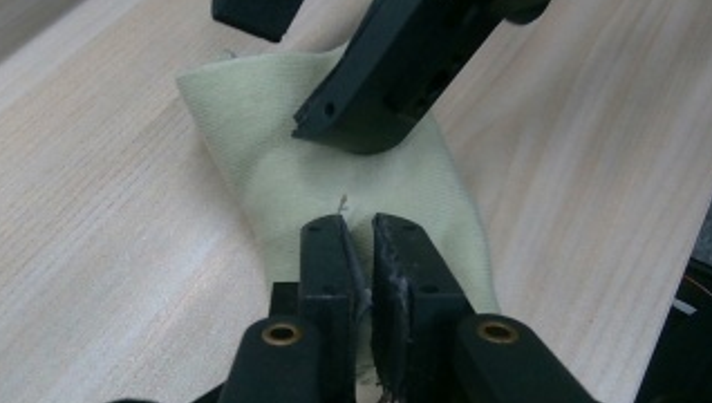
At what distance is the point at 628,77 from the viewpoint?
17.6cm

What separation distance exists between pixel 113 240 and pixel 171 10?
0.285ft

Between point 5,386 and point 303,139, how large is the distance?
9.2 cm

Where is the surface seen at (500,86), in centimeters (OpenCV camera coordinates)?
(4.8, -3.8, 16.8)

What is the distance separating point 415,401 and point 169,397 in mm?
73

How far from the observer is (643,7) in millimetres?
194

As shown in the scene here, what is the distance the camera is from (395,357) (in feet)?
0.227

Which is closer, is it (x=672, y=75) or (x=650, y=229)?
(x=650, y=229)

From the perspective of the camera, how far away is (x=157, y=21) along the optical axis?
16.4cm

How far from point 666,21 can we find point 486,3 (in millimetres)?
148

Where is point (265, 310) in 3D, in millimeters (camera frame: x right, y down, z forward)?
(-24, 28, 123)

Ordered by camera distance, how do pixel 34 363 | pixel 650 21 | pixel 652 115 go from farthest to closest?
pixel 650 21, pixel 652 115, pixel 34 363

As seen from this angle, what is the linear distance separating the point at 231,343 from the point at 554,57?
0.144 metres

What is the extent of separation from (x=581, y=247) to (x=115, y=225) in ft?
0.432

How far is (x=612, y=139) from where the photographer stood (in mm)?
162

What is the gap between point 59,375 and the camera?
0.111 m

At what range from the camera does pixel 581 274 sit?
0.139 metres

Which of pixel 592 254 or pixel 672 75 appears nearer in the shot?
pixel 592 254

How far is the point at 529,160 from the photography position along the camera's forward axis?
0.155 meters

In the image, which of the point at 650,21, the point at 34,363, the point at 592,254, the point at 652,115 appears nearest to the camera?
the point at 34,363

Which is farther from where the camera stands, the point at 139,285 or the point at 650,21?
the point at 650,21

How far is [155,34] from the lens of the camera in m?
0.161

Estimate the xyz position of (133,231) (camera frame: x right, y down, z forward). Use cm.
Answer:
(-6.1, 0.8, 12.9)
